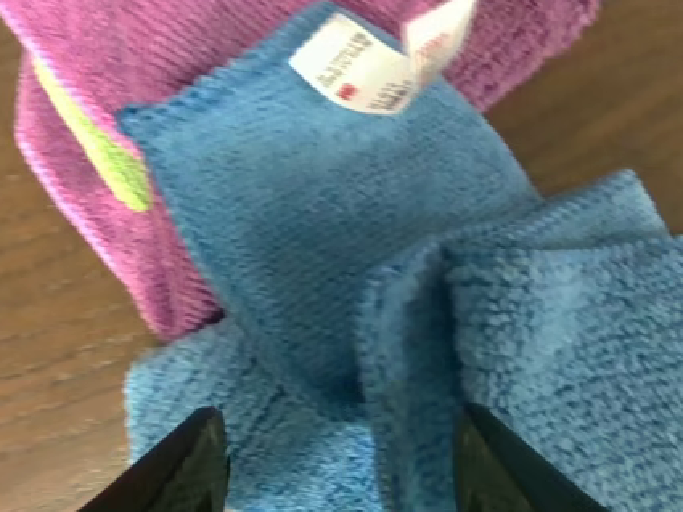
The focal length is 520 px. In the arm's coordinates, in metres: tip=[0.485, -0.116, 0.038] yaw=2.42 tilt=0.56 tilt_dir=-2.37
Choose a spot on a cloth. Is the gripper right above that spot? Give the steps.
Cloth: at (309, 185)
Spot straight below the gripper: (329, 426)
Gap right in the picture ~ -0.005 m
Gap up in the picture ~ 0.051 m
Picture right, in the arm's axes = (cos(yaw), sin(yaw)) = (cos(2.42), sin(2.42)) = (-0.751, 0.661)
Picture up, in the arm's axes = (-sin(yaw), cos(yaw)) = (-0.661, -0.751)
Move = gap right * picture right + gap up * picture up = -0.005 * (-0.751, 0.661) + 0.051 * (-0.661, -0.751) = (-0.030, -0.042) m
Target = tip + move = (0.485, -0.116) + (-0.030, -0.042) = (0.455, -0.158) m
Distance to move = sqrt((-0.030)**2 + (-0.042)**2) = 0.052 m
Lined up (within 0.02 m)? 0.052 >= 0.02, so no
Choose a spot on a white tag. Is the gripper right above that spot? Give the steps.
White tag: at (347, 65)
Spot straight below the gripper: (329, 426)
Gap right in the picture ~ 0.003 m
Gap up in the picture ~ 0.071 m
Picture right, in the arm's axes = (cos(yaw), sin(yaw)) = (cos(2.42), sin(2.42)) = (-0.751, 0.661)
Picture up, in the arm's axes = (-sin(yaw), cos(yaw)) = (-0.661, -0.751)
Move = gap right * picture right + gap up * picture up = 0.003 * (-0.751, 0.661) + 0.071 * (-0.661, -0.751) = (-0.049, -0.051) m
Target = tip + move = (0.485, -0.116) + (-0.049, -0.051) = (0.436, -0.167) m
Distance to move = sqrt((-0.049)**2 + (-0.051)**2) = 0.071 m
Lined up (within 0.02 m)? 0.071 >= 0.02, so no
